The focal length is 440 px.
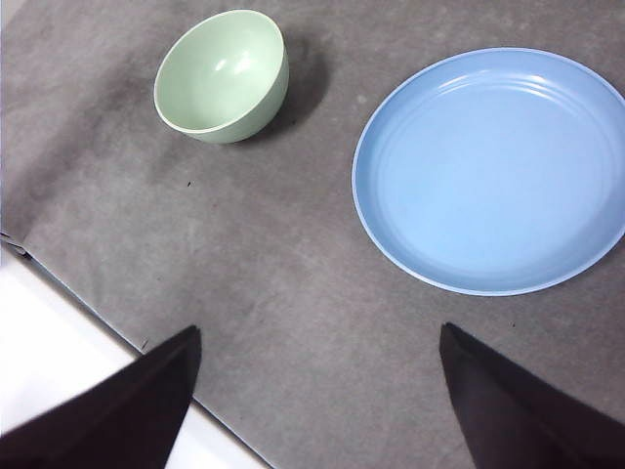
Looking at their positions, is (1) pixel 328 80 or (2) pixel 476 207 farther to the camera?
(1) pixel 328 80

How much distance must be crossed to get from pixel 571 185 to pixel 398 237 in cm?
12.9

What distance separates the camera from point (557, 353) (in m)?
0.289

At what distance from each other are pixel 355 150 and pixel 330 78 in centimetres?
11.0

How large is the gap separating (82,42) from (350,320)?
1.733 feet

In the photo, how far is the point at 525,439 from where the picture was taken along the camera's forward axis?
0.081m

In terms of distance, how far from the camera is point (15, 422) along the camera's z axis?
411 millimetres

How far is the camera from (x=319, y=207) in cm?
38.6

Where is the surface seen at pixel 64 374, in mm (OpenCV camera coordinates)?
(-237, 132, 411)

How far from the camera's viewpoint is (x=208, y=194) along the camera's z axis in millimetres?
432

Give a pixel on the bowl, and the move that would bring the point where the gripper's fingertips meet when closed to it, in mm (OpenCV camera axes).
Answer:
(222, 75), offset (-104, -196, 342)

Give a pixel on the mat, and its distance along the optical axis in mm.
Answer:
(273,255), 384 mm

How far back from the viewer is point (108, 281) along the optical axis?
0.434 m

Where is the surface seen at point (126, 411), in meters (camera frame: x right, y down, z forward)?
(-0.037, 0.034, 0.084)

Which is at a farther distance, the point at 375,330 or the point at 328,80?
the point at 328,80

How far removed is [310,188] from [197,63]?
0.186 m

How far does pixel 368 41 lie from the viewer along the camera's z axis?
1.417 ft

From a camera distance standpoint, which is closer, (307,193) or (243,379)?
(243,379)

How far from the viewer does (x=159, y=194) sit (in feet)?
1.485

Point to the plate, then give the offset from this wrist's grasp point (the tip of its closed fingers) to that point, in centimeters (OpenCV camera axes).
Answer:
[492,172], offset (13.3, -7.7, 22.2)
